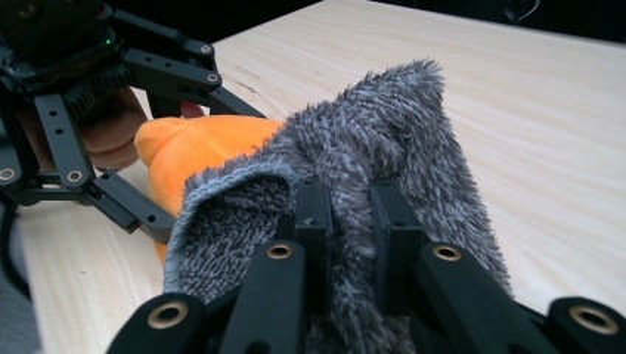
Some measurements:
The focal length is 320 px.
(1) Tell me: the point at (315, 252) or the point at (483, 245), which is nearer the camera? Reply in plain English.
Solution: The point at (315, 252), by the look of it.
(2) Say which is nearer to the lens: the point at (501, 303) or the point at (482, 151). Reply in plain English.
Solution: Pretty sure it's the point at (501, 303).
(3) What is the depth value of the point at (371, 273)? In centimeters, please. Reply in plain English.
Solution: That's 8.2 centimeters.
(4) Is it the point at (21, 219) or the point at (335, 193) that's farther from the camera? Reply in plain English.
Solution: The point at (21, 219) is farther.
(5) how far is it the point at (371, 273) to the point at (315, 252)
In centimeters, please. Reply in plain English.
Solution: I'd say 1.9 centimeters.
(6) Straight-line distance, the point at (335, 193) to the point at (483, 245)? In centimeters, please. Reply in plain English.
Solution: I'd say 5.9 centimeters.
